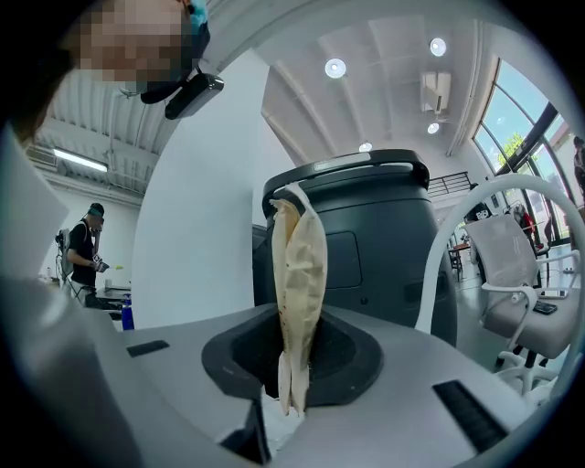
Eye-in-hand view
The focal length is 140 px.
<question>Given 60 centimetres, is pixel (x=398, y=242) nearer the camera than that?</question>
<answer>yep</answer>
<question>Estimate how far from the lens pixel (x=199, y=146) is. A rough figure will do. Say it as you would aloud.</question>
<answer>twenty-five centimetres</answer>
<question>If I'm looking through this camera, how far away is pixel (x=326, y=151)? A rough figure will do. Say it as you would aloud.</question>
<answer>five hundred twenty-four centimetres</answer>
